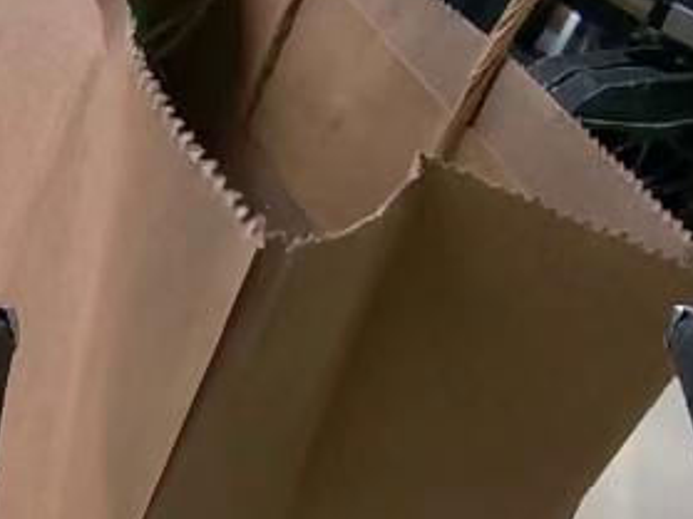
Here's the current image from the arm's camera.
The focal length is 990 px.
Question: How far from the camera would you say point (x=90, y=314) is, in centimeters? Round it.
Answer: ~12 centimeters

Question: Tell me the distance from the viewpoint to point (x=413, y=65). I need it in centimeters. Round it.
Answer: ~19 centimeters

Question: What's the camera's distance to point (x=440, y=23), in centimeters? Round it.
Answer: ~18 centimeters

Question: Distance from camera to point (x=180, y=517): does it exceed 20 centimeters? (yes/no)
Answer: no

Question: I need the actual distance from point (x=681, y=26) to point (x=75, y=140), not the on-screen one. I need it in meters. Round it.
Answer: ~0.13 meters

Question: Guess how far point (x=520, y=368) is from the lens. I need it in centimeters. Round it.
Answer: ~13 centimeters

